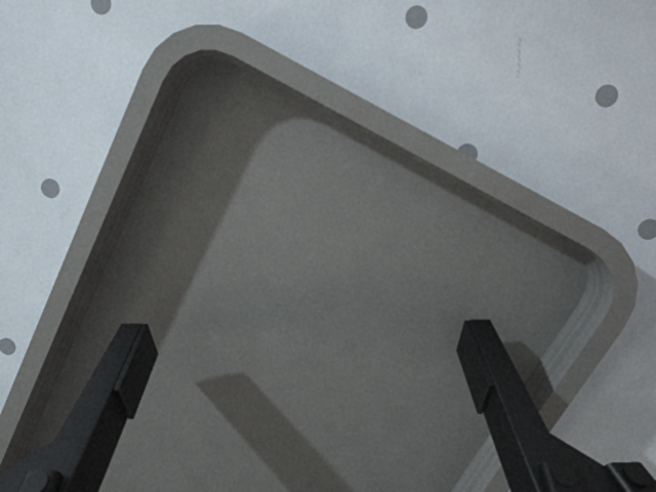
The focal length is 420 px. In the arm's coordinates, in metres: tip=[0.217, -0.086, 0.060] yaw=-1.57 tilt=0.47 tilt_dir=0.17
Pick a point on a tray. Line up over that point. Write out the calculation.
Tray: pixel (308, 288)
Where the gripper would land: (310, 327)
Offset right in the image ≈ 0.000 m
Offset up in the image ≈ 0.013 m
Image right, in the arm's axes = (cos(yaw), sin(yaw)) = (cos(-1.57), sin(-1.57)) = (0.001, -1.000)
Image up, in the arm's axes = (-sin(yaw), cos(yaw)) = (1.000, 0.001)
Move = offset right × image right + offset up × image up = 0.000 × (0.001, -1.000) + 0.013 × (1.000, 0.001) = (0.013, 0.000) m
New position = tip + move = (0.217, -0.086) + (0.013, 0.000) = (0.230, -0.086) m
Length of the move = √(0.013² + 0.000²) = 0.013 m
Lined up to begin with (within 0.02 m)? 0.013 < 0.02, so yes
